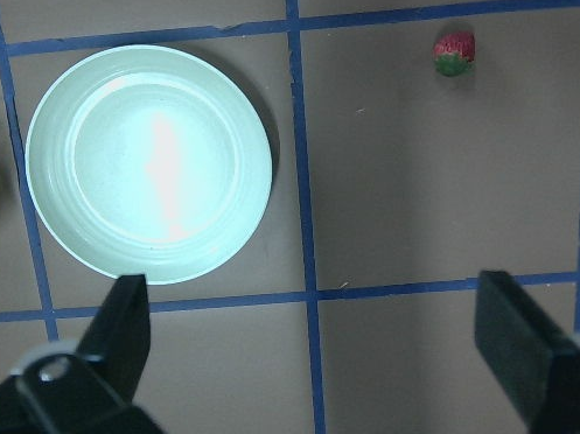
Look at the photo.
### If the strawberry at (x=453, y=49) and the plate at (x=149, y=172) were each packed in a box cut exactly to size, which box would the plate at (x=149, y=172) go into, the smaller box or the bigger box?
The bigger box

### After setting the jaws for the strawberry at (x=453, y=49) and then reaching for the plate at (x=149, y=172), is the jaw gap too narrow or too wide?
Too narrow

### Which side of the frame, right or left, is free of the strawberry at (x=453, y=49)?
Left

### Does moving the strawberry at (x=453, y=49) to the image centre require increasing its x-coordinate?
No

